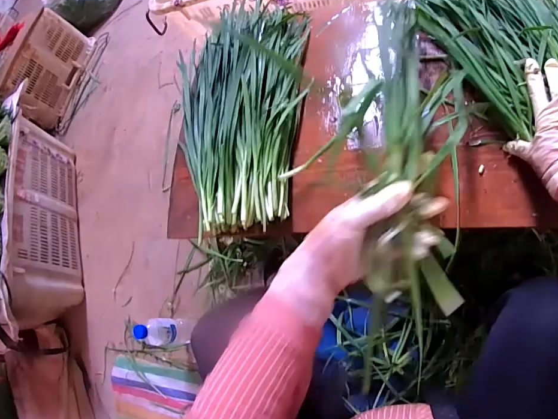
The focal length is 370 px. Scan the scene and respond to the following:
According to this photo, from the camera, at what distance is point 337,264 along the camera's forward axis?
322 mm

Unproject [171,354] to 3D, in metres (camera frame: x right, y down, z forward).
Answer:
(-0.323, 0.385, 0.955)

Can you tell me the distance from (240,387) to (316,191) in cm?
29.3

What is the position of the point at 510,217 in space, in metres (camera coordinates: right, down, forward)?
(0.294, 0.006, 0.406)

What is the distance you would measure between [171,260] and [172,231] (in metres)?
0.421

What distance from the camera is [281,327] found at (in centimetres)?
31.2

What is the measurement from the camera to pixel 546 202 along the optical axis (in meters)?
0.389

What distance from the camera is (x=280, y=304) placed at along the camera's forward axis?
0.321 meters

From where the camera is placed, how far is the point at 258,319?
1.057ft

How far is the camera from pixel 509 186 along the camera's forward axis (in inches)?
16.30

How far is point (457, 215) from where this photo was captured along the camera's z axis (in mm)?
435

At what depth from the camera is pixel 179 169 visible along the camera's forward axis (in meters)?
0.648

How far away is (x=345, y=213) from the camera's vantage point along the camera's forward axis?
1.077ft

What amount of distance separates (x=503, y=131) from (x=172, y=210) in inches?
21.38

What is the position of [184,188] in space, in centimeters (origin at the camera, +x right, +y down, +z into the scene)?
(-16.8, -3.9, 63.6)
